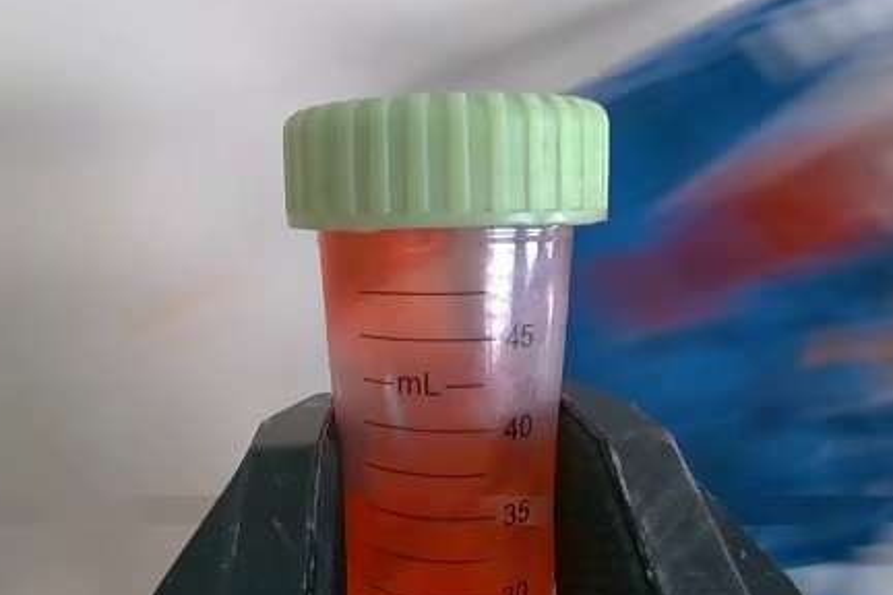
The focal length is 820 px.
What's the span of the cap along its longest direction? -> 3.3 centimeters
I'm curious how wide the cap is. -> 1.2 centimeters
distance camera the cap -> 7.5 centimeters
